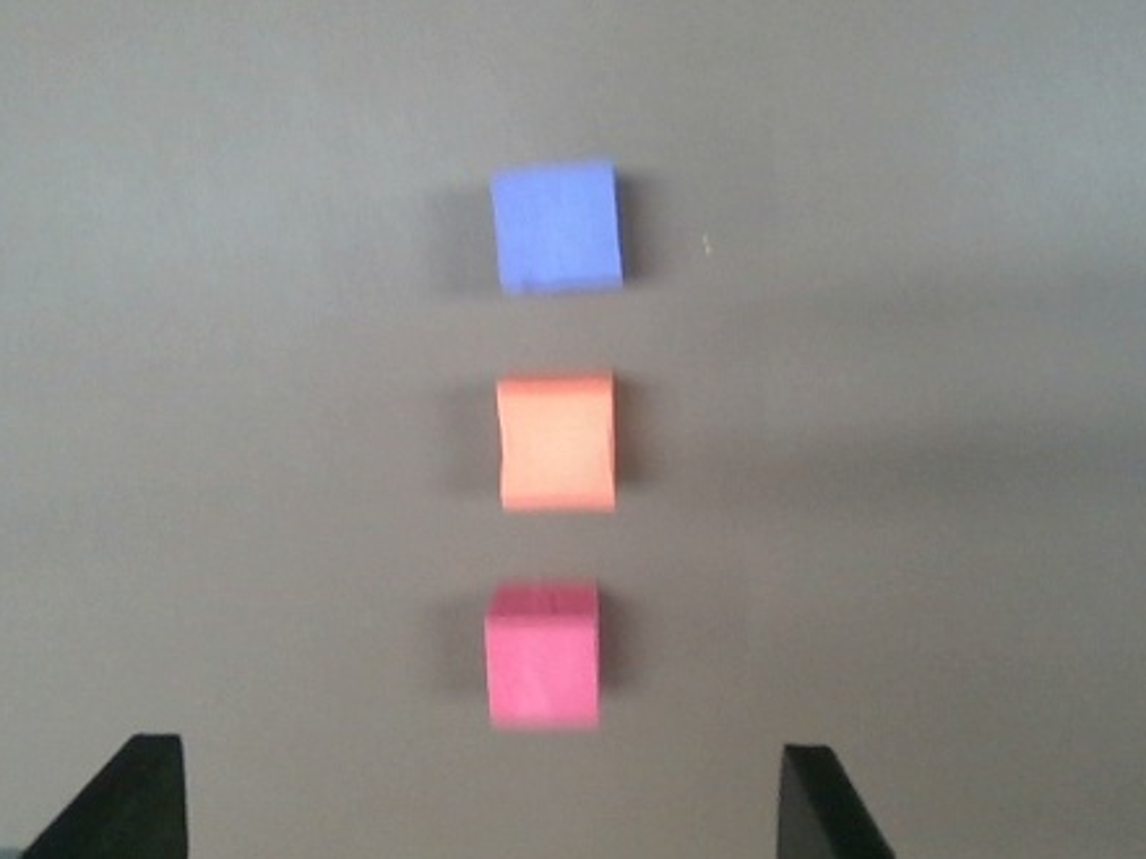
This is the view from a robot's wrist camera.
Q: I want to know how far the orange block is from the camera.
A: 52.0 centimeters
Q: Looking at the picture, what's the actual width of the orange block?
A: 5.6 centimeters
